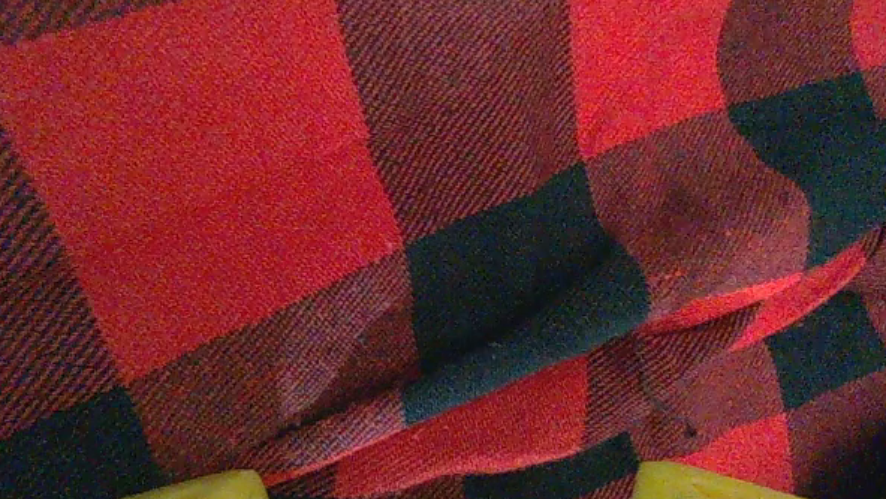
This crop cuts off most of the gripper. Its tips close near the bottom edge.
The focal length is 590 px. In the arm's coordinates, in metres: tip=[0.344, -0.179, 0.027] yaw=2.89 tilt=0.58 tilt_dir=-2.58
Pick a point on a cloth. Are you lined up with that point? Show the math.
Cloth: pixel (437, 222)
Where the gripper would land: (429, 484)
Gap right in the image ≈ -0.001 m
Gap up in the image ≈ 0.043 m
Image right, in the arm's axes = (cos(yaw), sin(yaw)) = (cos(2.89), sin(2.89)) = (-0.969, 0.249)
Image up, in the arm's axes = (-sin(yaw), cos(yaw)) = (-0.249, -0.969)
Move = gap right * image right + gap up * image up = -0.001 * (-0.969, 0.249) + 0.043 * (-0.249, -0.969) = (-0.010, -0.042) m
Target = tip + move = (0.344, -0.179) + (-0.010, -0.042) = (0.334, -0.221) m
Distance to move = sqrt((-0.010)^2 + (-0.042)^2) = 0.043 m
Lined up (within 0.02 m)? 0.043 >= 0.02, so no
